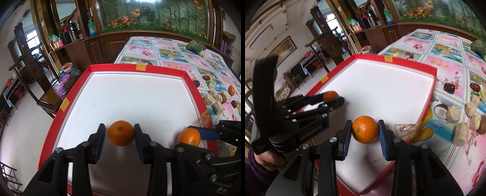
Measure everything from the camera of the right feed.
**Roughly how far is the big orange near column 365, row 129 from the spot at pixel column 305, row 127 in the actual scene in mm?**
roughly 68 mm

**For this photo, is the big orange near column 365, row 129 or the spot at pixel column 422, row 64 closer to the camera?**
the big orange near column 365, row 129

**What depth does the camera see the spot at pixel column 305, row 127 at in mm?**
roughly 86 mm

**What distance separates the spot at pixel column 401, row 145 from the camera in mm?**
roughly 66 mm

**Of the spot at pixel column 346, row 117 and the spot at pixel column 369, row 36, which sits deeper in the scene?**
the spot at pixel column 369, row 36

